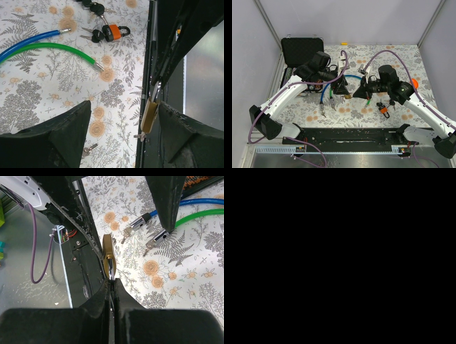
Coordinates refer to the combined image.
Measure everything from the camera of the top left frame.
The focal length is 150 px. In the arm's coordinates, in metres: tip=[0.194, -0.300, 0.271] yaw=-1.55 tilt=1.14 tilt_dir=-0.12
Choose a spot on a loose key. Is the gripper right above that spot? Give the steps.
Loose key: at (88, 150)
Spot straight below the gripper: (94, 116)
Offset right in the image ≈ -0.012 m
Offset up in the image ≈ -0.083 m
Image right, in the arm's axes = (cos(yaw), sin(yaw)) = (cos(-1.55), sin(-1.55)) = (0.021, -1.000)
Image up, in the arm's axes = (-sin(yaw), cos(yaw)) = (1.000, 0.021)
Move = offset right × image right + offset up × image up = -0.012 × (0.021, -1.000) + (-0.083) × (1.000, 0.021) = (-0.083, 0.010) m
New position = tip + move = (0.194, -0.300) + (-0.083, 0.010) = (0.111, -0.290) m
Length of the move = √((-0.083)² + 0.010²) = 0.084 m
Lined up (within 0.02 m)? 0.084 ≥ 0.02, so no
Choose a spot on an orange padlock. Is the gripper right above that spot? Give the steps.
Orange padlock: at (111, 32)
Spot straight below the gripper: (94, 116)
Offset right in the image ≈ 0.030 m
Offset up in the image ≈ 0.229 m
Image right, in the arm's axes = (cos(yaw), sin(yaw)) = (cos(-1.55), sin(-1.55)) = (0.021, -1.000)
Image up, in the arm's axes = (-sin(yaw), cos(yaw)) = (1.000, 0.021)
Move = offset right × image right + offset up × image up = 0.030 × (0.021, -1.000) + 0.229 × (1.000, 0.021) = (0.230, -0.025) m
New position = tip + move = (0.194, -0.300) + (0.230, -0.025) = (0.424, -0.325) m
Length of the move = √(0.230² + (-0.025)²) = 0.231 m
Lined up (within 0.02 m)? 0.231 ≥ 0.02, so no
